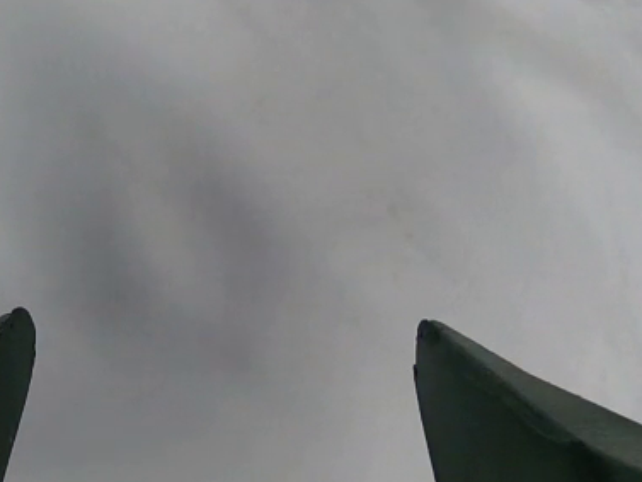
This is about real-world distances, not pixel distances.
> Give me the direct distance from point (361, 101) to point (285, 150).
35 mm
> Between point (499, 397) and point (636, 33), which is nearer the lens?
Point (499, 397)
> dist point (298, 317) to point (407, 288)?
50 mm
> From the viewpoint of this shot, is point (361, 101) under 200 mm away? Write 1 for yes and 0 for no.
0
